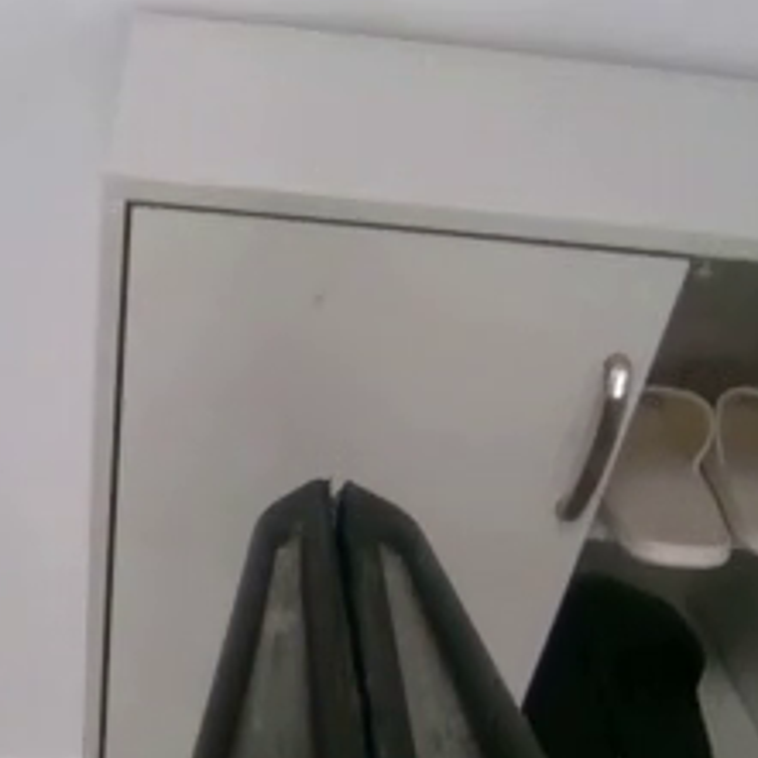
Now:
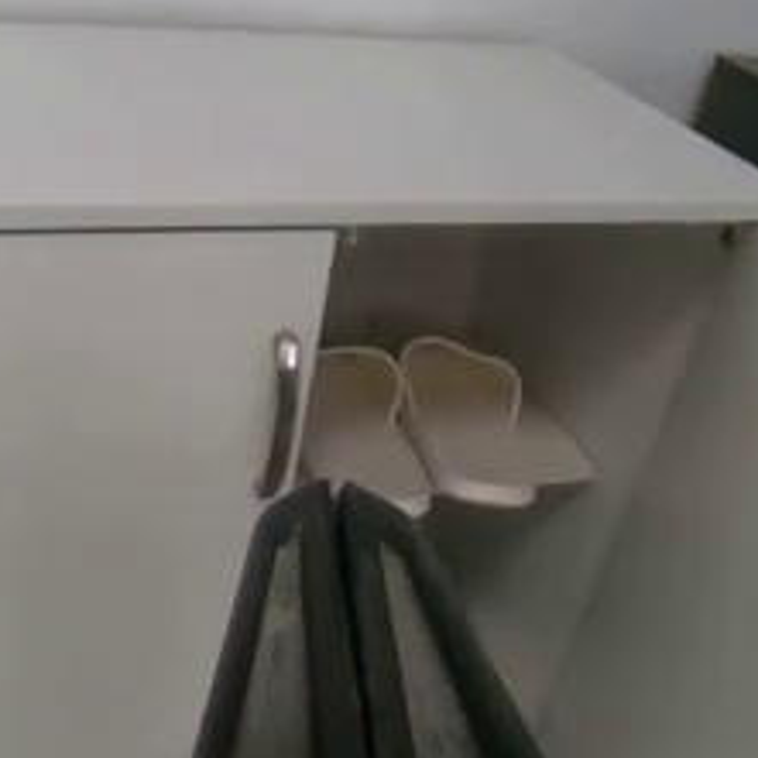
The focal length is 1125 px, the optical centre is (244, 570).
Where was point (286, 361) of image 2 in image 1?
[613, 388]
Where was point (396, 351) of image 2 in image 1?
[712, 398]
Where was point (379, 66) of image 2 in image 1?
[742, 106]
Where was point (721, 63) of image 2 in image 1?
out of view
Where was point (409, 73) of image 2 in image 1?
out of view
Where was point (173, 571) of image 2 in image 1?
[460, 579]
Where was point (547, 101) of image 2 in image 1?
out of view
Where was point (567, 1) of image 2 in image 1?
out of view
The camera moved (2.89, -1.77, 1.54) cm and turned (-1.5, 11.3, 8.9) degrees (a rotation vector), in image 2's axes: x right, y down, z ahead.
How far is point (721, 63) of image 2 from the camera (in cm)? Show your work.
Match in image 1: out of view, so can't triangulate
Depth by eye ≈ 74.2 cm
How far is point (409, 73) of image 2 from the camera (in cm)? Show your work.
Match in image 1: out of view, so can't triangulate
Depth by eye ≈ 59.9 cm
